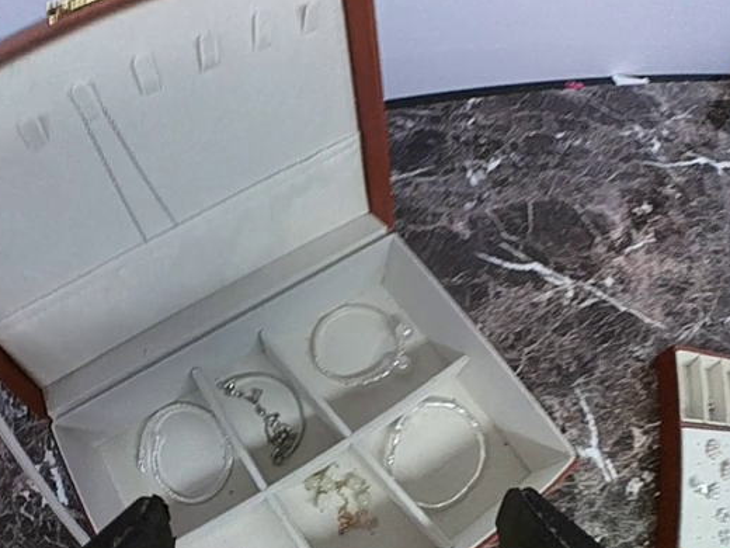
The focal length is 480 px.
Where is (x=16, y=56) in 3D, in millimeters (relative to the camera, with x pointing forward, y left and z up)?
(128, 123, 78)

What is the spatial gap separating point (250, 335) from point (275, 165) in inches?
3.90

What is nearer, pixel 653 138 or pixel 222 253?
pixel 222 253

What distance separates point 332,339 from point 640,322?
24.2cm

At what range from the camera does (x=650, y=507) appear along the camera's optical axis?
0.871 feet

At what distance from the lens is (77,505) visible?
0.779ft

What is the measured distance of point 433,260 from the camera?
1.150 ft

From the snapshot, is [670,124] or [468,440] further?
[670,124]

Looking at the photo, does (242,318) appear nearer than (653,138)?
Yes

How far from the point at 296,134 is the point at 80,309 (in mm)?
139

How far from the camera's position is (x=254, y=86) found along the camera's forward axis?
0.199 metres

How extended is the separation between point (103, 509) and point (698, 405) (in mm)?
384

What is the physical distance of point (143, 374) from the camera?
23.2 cm

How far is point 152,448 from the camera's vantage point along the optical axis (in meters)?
0.257

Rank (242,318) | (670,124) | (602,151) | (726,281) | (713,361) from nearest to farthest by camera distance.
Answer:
(242,318) < (713,361) < (726,281) < (602,151) < (670,124)

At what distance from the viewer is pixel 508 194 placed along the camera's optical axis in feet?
1.282

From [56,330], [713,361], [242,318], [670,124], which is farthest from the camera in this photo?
[670,124]

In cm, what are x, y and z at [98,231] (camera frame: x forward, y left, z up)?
(19.2, 11.9, 1.9)

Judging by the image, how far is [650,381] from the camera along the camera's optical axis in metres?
0.314

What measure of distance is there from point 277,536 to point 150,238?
0.577ft

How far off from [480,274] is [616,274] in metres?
0.123

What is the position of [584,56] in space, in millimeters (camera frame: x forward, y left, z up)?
(501, -269, 258)

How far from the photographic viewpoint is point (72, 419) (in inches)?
8.47
